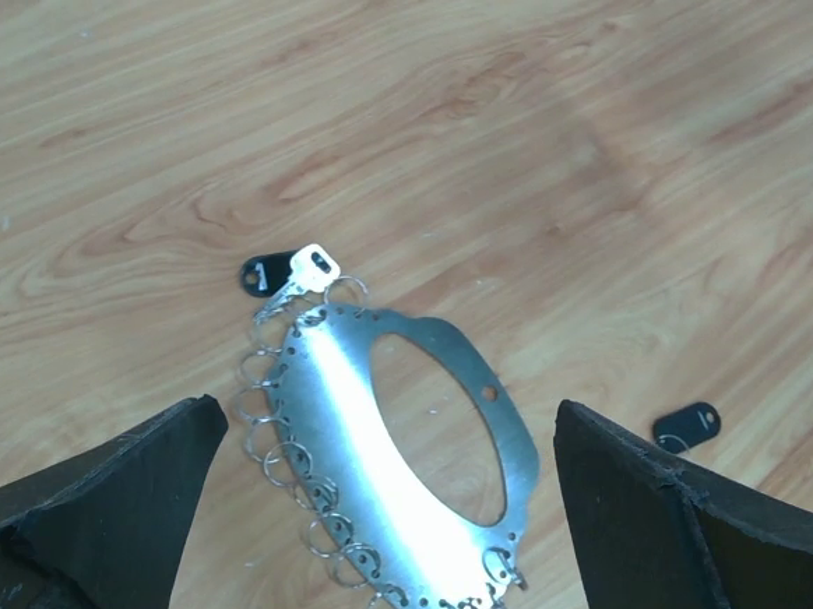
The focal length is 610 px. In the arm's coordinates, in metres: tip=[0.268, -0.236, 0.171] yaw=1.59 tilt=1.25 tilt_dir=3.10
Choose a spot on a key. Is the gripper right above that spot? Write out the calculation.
Key: at (315, 268)
Spot straight below the gripper: (322, 485)
Offset right in the image ≈ -0.009 m
Offset up in the image ≈ 0.114 m
Image right, in the arm's axes = (cos(yaw), sin(yaw)) = (cos(1.59), sin(1.59)) = (-0.019, 1.000)
Image up, in the arm's axes = (-sin(yaw), cos(yaw)) = (-1.000, -0.019)
Move = offset right × image right + offset up × image up = -0.009 × (-0.019, 1.000) + 0.114 × (-1.000, -0.019) = (-0.114, -0.011) m
Goal = tip + move = (0.268, -0.236) + (-0.114, -0.011) = (0.154, -0.247) m
Length of the move = √((-0.114)² + (-0.011)²) = 0.115 m
Lined up (within 0.02 m)? 0.115 ≥ 0.02, so no
